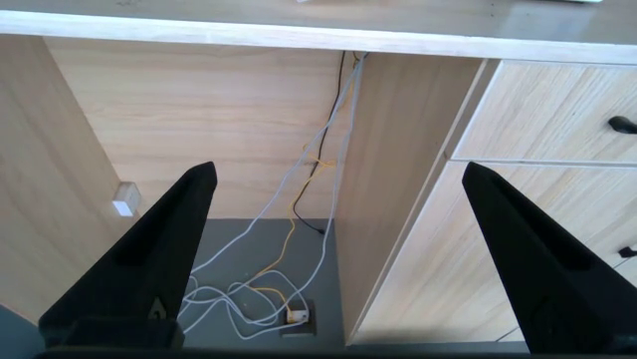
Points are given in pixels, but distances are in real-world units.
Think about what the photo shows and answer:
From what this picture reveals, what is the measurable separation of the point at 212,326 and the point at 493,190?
108.6 centimetres

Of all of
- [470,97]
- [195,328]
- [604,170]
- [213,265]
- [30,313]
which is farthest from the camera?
[213,265]

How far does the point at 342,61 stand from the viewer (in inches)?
31.62

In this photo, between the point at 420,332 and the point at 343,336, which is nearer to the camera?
the point at 420,332

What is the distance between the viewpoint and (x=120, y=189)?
1.061 meters

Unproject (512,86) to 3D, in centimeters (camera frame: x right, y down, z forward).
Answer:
(18.2, -9.6, 31.5)

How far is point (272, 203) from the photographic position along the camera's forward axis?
1.203 meters

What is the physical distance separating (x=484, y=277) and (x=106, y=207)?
1.032 metres

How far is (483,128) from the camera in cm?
35.3

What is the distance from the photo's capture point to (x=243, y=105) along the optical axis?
2.930 feet

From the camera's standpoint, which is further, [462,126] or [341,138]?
[341,138]

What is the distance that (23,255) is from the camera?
2.335 feet

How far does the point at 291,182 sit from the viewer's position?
1.124m

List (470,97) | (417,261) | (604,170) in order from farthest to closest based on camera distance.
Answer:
(417,261)
(604,170)
(470,97)

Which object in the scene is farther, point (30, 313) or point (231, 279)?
point (231, 279)

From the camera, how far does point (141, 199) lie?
1151 mm

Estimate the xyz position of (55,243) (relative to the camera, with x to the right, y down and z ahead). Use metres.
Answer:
(-0.644, 0.135, 0.799)

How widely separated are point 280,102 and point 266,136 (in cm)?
12.5

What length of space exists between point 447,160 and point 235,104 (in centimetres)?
65.4

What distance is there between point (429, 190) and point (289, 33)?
10.88 inches

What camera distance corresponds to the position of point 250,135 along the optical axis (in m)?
0.969

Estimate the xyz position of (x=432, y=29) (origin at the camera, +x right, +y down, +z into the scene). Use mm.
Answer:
(94, -133, 278)

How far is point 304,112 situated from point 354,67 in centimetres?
19.4
